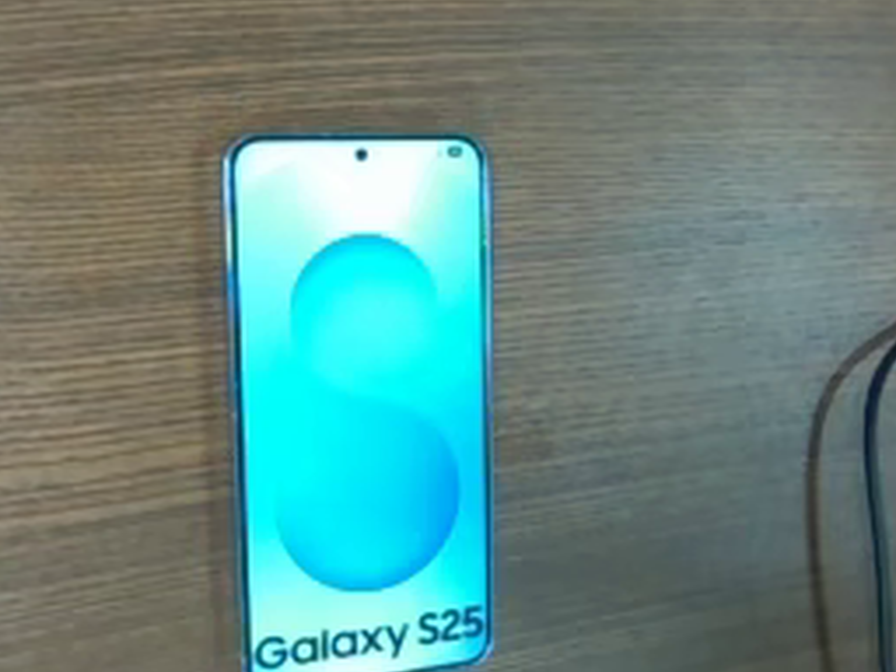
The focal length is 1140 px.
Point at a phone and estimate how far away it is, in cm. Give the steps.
Location: (351, 208)
Opposite edges: (240, 417), (488, 408)
Apparent size = √((488 − 240)² + (417 − 408)²) = 248 px
Real size ≈ 6.8 cm
Depth = focal length × real size ÷ apparent size = 1140 × 6.8 ÷ 248 = 31.3 cm
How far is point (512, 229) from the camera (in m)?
0.32
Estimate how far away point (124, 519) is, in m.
0.29
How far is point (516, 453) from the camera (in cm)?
32.5
